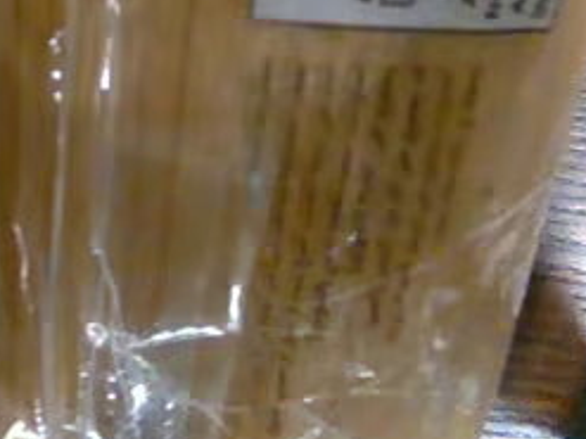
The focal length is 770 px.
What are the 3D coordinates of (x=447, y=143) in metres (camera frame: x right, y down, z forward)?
(0.011, -0.006, 0.057)

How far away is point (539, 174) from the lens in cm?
6.2

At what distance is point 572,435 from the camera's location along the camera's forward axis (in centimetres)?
10.8

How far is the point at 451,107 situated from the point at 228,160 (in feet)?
0.052

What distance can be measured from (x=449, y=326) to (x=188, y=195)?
25 millimetres

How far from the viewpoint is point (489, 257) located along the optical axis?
0.064 m

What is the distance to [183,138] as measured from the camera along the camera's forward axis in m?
0.052

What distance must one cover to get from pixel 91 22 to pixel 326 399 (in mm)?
36

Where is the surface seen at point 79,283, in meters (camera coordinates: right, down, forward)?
(-0.016, 0.005, 0.057)

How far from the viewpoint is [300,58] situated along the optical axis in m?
0.051

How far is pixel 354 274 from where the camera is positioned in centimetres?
6.0

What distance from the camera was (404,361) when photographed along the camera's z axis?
0.216ft

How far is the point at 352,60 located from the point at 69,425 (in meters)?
0.037

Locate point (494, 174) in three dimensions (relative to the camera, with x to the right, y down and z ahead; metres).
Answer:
(0.015, -0.003, 0.060)

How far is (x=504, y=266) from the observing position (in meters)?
0.066

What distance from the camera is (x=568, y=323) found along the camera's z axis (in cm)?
9.9
